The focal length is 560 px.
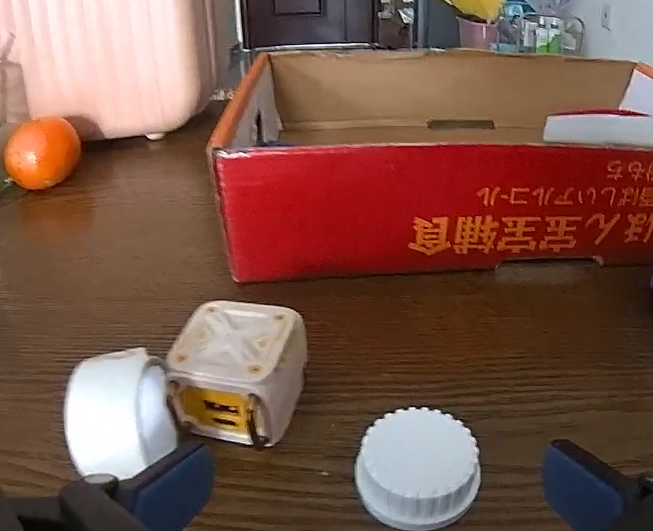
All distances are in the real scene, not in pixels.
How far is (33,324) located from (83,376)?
12.5 cm

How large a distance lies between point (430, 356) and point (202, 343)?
3.67 inches

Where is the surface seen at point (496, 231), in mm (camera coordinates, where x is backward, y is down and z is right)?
(-255, -17, 80)

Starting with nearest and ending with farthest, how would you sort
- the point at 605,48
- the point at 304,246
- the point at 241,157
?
1. the point at 241,157
2. the point at 304,246
3. the point at 605,48

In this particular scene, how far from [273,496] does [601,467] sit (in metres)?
0.107

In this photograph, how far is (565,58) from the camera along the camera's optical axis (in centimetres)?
41.7

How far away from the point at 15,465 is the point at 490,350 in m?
0.200

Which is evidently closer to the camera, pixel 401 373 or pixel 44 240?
pixel 401 373

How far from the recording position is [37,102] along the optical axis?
1.425ft

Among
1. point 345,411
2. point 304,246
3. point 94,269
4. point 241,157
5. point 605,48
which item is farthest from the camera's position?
point 605,48

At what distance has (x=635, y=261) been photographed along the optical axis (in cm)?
26.6

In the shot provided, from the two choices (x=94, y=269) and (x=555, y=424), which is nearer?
(x=555, y=424)

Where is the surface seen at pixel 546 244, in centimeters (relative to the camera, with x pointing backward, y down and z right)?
(-26.0, -1.1, 10.8)

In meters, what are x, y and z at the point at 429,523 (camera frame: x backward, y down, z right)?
(-0.154, 0.078, 0.030)

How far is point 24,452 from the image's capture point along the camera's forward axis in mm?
189

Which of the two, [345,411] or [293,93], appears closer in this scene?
[345,411]

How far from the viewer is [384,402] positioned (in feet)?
0.667

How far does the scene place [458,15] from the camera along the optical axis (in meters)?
2.514

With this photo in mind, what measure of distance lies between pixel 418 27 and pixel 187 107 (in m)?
2.719

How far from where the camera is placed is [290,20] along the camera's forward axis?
4.383m

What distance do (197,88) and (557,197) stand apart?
0.317 m

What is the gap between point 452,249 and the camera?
26.2 cm

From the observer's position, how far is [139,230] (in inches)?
13.12
